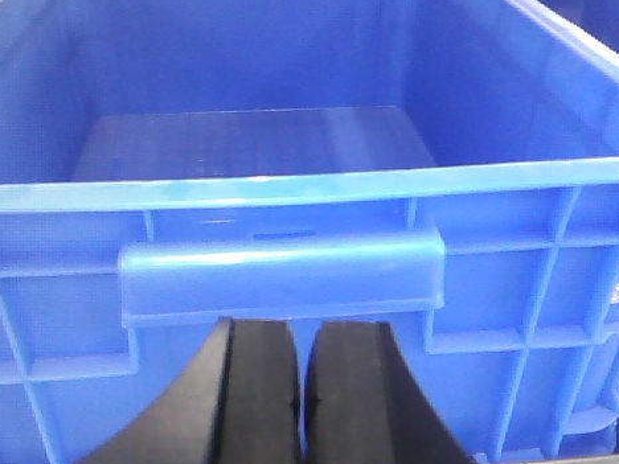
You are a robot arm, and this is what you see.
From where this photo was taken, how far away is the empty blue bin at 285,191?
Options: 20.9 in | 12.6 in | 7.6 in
7.6 in
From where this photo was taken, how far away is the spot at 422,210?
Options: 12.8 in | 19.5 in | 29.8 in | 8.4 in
8.4 in
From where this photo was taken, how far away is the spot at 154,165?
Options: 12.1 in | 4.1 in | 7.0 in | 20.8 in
20.8 in
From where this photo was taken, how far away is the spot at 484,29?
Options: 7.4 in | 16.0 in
16.0 in
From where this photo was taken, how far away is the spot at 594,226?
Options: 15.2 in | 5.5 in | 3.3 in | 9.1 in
9.1 in
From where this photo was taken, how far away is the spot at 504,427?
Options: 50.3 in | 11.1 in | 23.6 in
11.1 in
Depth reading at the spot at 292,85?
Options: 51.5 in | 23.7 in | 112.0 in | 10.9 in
23.7 in
